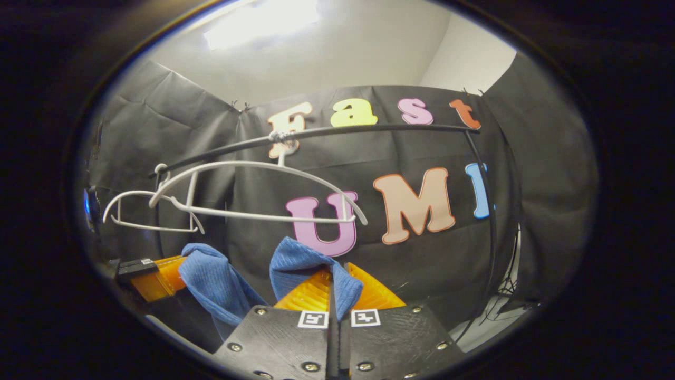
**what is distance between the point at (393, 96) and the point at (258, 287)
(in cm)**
~137.8 centimeters.

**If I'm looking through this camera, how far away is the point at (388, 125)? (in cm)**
~32.0 centimeters.

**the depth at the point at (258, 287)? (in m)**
~0.593 meters.

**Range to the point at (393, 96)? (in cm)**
~82.9 centimeters.

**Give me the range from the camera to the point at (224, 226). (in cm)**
~63.6 centimeters.

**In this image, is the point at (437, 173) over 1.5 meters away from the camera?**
Nope.

